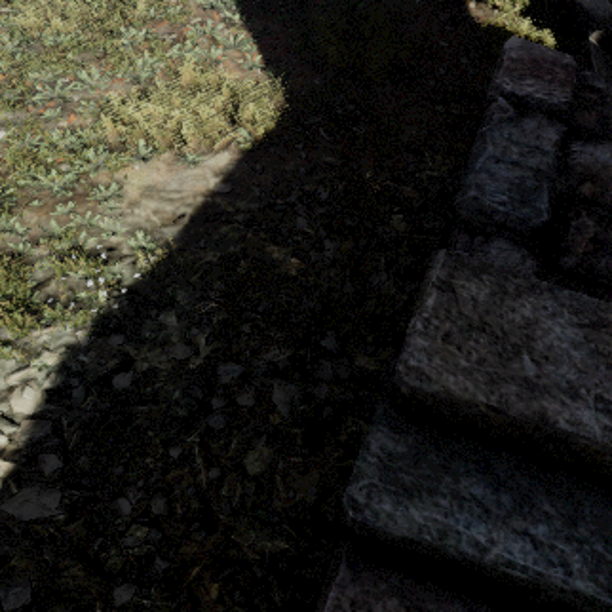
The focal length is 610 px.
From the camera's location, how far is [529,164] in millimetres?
3451

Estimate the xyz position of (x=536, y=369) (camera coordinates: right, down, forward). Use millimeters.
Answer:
(983, 272, 2454)

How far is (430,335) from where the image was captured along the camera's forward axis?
2.53 m

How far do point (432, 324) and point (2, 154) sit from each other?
427cm

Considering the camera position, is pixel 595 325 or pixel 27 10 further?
pixel 27 10

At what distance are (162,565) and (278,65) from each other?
4.89 meters

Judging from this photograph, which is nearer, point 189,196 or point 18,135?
point 189,196

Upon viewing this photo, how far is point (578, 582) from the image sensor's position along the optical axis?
213 cm

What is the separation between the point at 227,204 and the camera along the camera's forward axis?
198 inches

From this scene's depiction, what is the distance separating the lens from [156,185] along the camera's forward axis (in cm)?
519

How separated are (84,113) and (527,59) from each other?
3.75 metres

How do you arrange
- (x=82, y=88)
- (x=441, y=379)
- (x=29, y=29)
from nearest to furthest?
(x=441, y=379) < (x=82, y=88) < (x=29, y=29)

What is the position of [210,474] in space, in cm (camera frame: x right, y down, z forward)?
(-53, 98, 348)

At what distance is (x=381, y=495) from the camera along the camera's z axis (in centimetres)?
231

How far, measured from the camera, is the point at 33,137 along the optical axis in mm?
5511

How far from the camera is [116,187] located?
507 centimetres

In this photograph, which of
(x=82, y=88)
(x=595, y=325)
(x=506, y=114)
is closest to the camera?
(x=595, y=325)

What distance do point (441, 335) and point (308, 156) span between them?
3.22 meters

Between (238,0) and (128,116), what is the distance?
2327 millimetres

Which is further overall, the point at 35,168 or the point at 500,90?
the point at 35,168

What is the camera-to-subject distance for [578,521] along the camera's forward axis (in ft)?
7.56

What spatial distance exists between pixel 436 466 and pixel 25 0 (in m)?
6.81

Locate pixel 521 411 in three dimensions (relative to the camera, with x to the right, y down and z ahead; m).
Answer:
(0.87, 0.43, 2.32)
